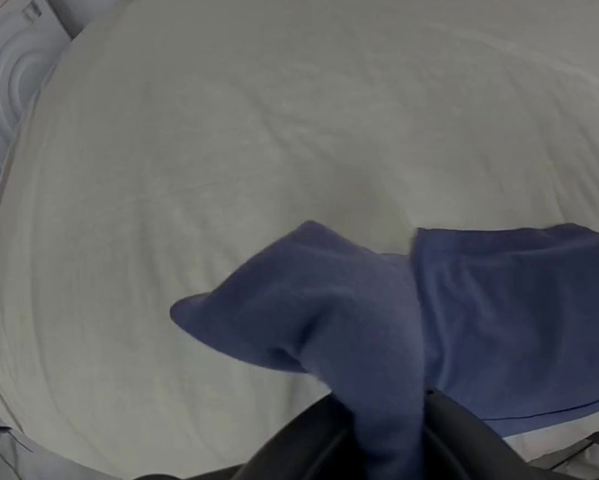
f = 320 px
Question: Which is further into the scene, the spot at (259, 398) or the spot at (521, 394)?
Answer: spot at (259, 398)

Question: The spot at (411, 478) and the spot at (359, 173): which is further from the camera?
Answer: spot at (359, 173)

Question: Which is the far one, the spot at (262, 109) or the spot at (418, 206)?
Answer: spot at (262, 109)

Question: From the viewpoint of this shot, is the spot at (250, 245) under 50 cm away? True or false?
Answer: True.

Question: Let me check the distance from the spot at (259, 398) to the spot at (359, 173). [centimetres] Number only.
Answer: 22.6

